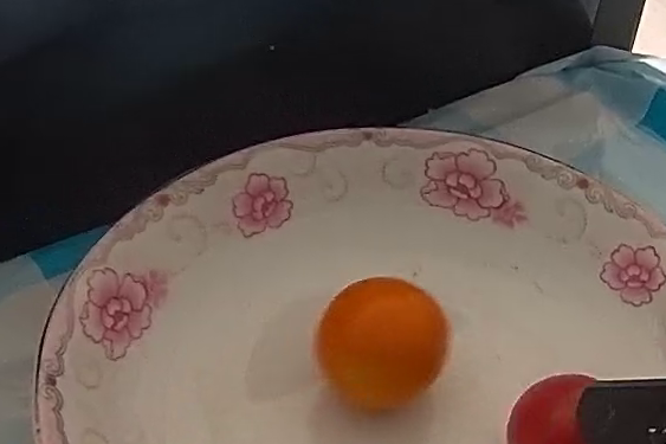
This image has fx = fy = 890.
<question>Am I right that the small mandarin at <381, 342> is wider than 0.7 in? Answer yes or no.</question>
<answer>yes</answer>
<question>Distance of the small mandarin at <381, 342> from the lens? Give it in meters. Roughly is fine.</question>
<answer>around 0.21 m</answer>
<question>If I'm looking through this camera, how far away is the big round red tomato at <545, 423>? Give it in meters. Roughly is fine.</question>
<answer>around 0.20 m</answer>
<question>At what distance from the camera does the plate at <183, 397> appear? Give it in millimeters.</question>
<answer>around 225 mm</answer>
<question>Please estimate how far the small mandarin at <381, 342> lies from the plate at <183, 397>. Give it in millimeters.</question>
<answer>around 52 mm</answer>
